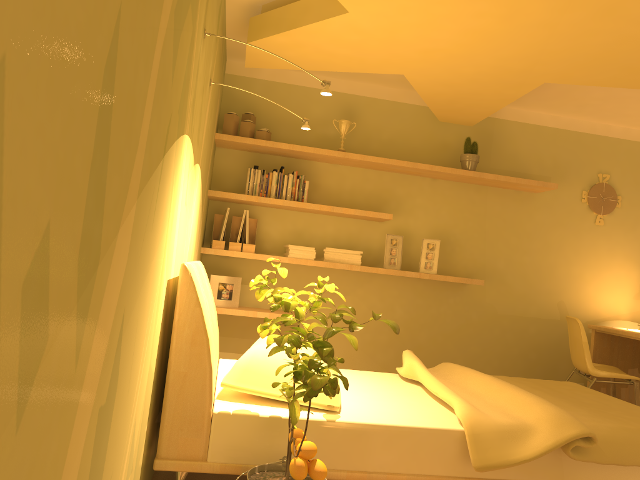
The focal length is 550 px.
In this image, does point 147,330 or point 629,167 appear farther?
point 629,167

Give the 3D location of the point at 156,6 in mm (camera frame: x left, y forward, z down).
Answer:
(329, 1116, -470)

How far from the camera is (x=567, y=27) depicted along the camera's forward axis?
2548mm

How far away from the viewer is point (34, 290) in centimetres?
61

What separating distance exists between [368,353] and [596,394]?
1.72 meters

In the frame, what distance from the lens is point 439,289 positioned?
14.4ft

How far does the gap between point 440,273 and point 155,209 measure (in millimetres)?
3269

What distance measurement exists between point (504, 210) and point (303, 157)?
170cm

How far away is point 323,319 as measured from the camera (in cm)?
150

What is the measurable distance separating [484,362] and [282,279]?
1.75 metres

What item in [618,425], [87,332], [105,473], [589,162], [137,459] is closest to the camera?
[87,332]

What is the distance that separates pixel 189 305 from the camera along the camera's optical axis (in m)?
1.96

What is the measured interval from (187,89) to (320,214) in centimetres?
247

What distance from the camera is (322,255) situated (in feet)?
13.9

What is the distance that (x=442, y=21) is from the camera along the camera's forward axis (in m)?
2.63

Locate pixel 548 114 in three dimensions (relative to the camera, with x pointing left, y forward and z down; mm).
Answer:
(-1890, 4585, -1037)

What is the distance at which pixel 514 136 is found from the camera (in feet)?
14.9

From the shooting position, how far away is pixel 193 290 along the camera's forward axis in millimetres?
1963

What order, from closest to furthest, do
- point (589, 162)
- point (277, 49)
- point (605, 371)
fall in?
point (277, 49) < point (605, 371) < point (589, 162)

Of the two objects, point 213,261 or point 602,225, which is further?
point 602,225

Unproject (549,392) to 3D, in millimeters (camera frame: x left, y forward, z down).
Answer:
(-1190, 2872, 789)

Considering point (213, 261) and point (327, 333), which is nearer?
point (327, 333)

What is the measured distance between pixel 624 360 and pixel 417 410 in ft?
9.67
